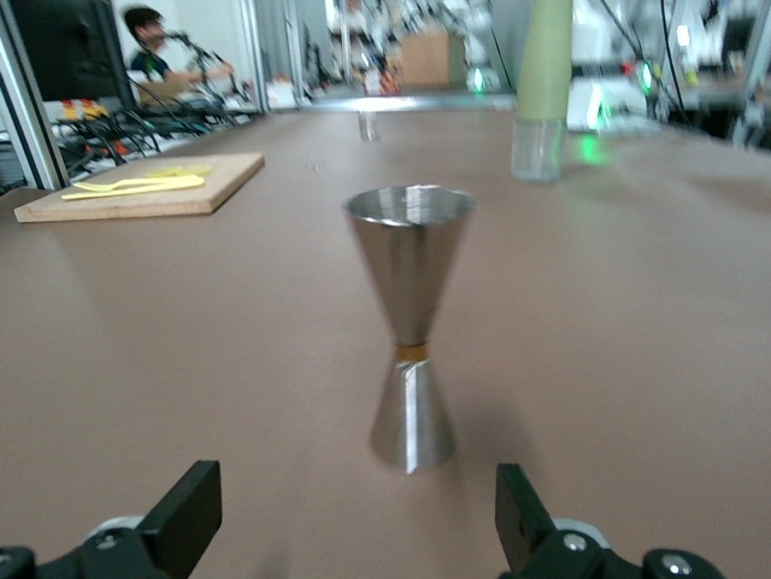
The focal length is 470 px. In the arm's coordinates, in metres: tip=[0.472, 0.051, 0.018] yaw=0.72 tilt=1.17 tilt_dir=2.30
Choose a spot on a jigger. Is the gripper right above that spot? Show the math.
Jigger: pixel (407, 228)
Where the gripper would land: (367, 528)
Offset right in the picture ≈ 0.021 m
Offset up in the picture ≈ 0.028 m
Picture right, in the arm's axes = (cos(yaw), sin(yaw)) = (cos(0.72), sin(0.72)) = (0.752, 0.659)
Picture up, in the arm's axes = (-sin(yaw), cos(yaw)) = (-0.659, 0.752)
Move = offset right · picture right + offset up · picture up = 0.021 · (0.752, 0.659) + 0.028 · (-0.659, 0.752) = (-0.003, 0.035) m
New position = tip + move = (0.472, 0.051) + (-0.003, 0.035) = (0.469, 0.086) m
Length of the move = √((-0.003)² + 0.035²) = 0.035 m
Lined up (within 0.02 m)? 0.035 ≥ 0.02, so no
